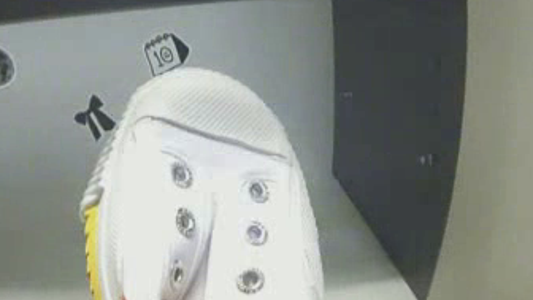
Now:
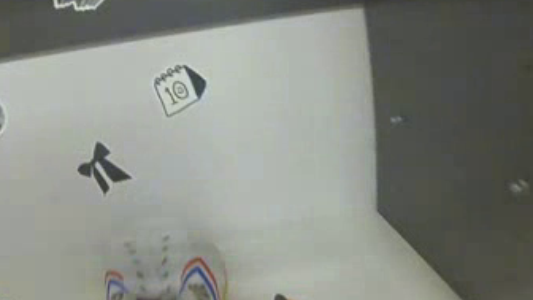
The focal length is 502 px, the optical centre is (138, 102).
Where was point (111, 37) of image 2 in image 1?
[111, 6]
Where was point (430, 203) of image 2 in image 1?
[372, 169]
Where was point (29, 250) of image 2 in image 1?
[27, 187]
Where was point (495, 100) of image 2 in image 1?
[415, 86]
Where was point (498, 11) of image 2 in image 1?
[422, 14]
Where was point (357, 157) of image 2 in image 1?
[317, 125]
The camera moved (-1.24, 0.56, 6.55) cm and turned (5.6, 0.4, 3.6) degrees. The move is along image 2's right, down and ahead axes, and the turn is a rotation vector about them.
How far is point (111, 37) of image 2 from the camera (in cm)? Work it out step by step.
In image 1: (111, 6)
Lens distortion: too large to triangulate
Estimated depth ~ 38.0 cm
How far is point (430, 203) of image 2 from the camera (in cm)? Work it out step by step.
In image 1: (372, 169)
Lens distortion: too large to triangulate
Estimated depth ~ 28.4 cm
